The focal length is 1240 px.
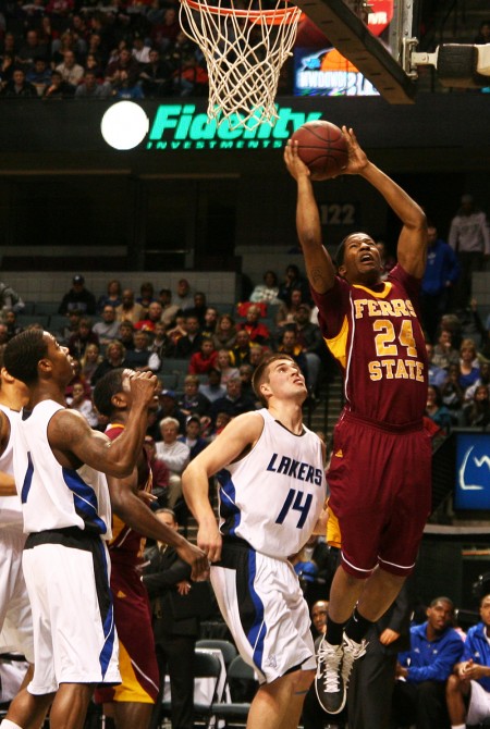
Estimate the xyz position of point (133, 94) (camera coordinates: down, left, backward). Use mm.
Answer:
(-4460, 1840, -20453)

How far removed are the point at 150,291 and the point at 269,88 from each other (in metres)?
12.0

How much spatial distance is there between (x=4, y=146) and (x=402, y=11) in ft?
48.4

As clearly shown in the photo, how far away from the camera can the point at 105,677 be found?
547 centimetres

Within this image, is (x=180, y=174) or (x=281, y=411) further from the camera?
(x=180, y=174)

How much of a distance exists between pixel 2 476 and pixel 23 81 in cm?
1591

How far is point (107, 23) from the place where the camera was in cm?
2255

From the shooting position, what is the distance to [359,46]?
6.36 meters

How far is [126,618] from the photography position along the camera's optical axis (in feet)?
20.8

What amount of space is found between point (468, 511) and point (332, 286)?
8.61m

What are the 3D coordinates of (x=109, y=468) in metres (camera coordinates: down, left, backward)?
(0.45, 0.59, -5.39)

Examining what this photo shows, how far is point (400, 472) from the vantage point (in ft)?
19.9

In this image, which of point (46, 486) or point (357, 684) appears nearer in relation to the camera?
point (46, 486)

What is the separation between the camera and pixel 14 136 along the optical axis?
68.0ft

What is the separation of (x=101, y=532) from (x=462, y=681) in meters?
4.96

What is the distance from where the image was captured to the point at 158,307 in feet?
62.5

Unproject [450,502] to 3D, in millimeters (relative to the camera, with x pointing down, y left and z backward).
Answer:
(1597, -2380, -14391)

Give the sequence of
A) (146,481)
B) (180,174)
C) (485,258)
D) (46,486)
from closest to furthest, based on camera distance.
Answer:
(46,486) → (146,481) → (485,258) → (180,174)

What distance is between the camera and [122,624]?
20.8 feet

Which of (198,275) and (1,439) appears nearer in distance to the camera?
(1,439)

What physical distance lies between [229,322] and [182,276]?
4611 mm

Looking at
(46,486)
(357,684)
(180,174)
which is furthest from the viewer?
(180,174)

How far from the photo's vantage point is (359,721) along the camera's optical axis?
26.5ft
